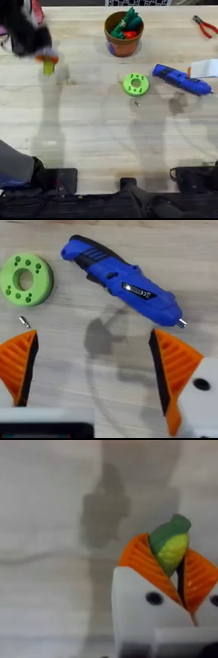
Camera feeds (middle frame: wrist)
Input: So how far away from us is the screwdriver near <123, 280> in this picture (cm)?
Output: Approximately 31.2 cm.
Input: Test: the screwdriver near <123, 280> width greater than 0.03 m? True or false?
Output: True.
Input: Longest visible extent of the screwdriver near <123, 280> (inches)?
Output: Estimated 7.8 in.
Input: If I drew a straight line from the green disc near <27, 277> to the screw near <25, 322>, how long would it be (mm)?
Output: ~78 mm
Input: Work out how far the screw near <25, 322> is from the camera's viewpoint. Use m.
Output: 0.391 m, roughly.
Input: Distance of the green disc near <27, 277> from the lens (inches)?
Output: Roughly 15.1 in from the viewpoint.
